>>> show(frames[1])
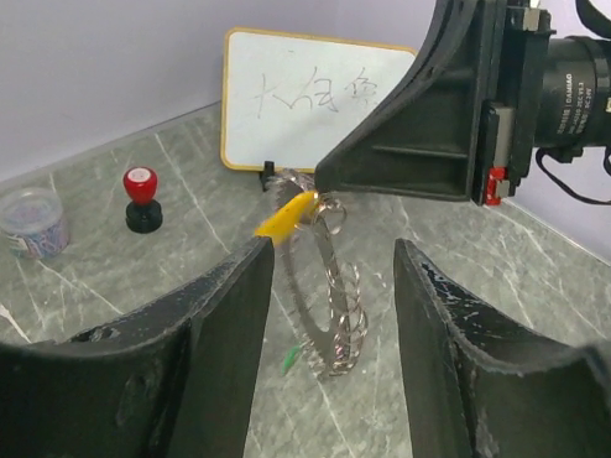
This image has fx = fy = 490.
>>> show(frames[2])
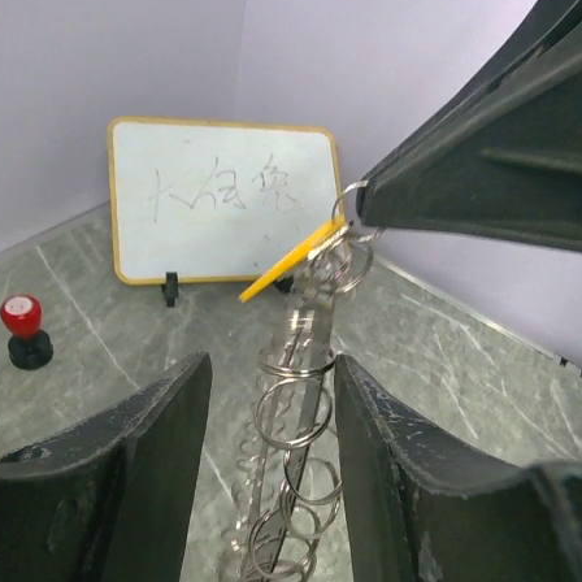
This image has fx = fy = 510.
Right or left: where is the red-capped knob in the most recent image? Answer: left
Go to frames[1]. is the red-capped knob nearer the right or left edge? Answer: left
